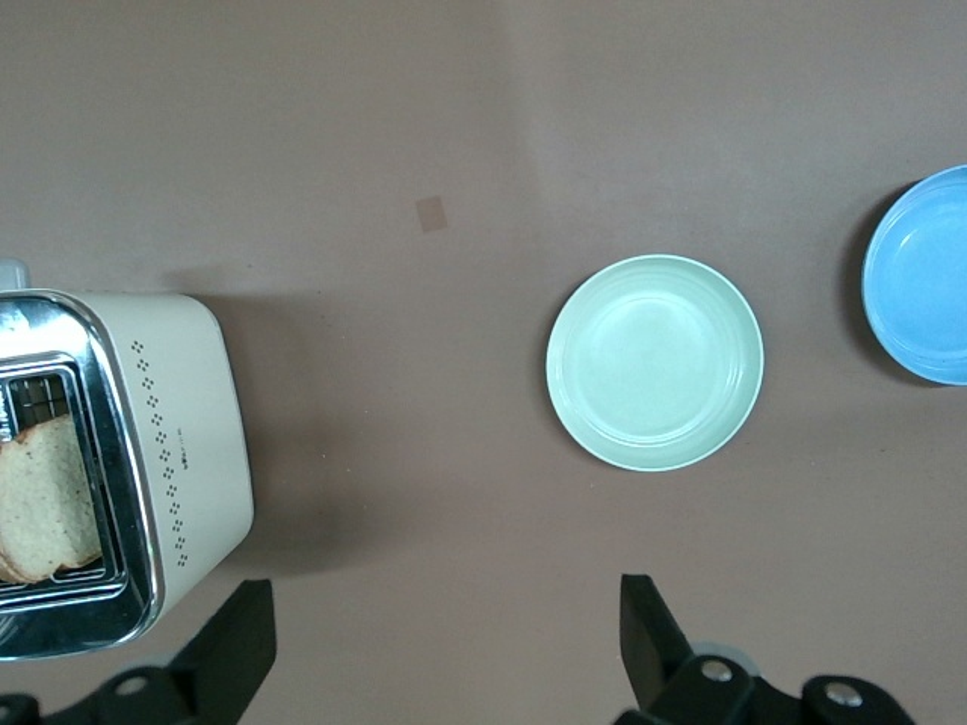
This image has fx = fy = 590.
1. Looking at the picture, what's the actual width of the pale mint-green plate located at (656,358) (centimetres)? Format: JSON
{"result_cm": 19.9}
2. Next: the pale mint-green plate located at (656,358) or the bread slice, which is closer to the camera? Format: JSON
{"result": "bread slice"}
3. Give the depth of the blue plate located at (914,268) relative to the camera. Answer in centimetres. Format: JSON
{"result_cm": 53.8}
